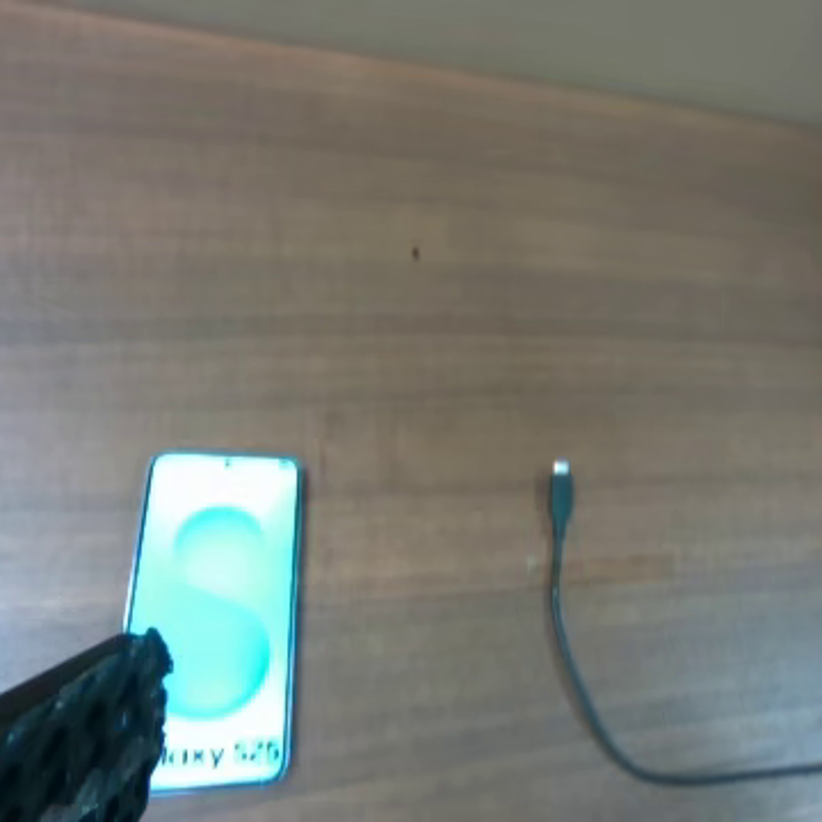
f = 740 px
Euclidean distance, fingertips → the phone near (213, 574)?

27.6cm

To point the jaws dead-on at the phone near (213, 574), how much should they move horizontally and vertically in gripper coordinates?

13.7cm to the left, then 14.0cm down

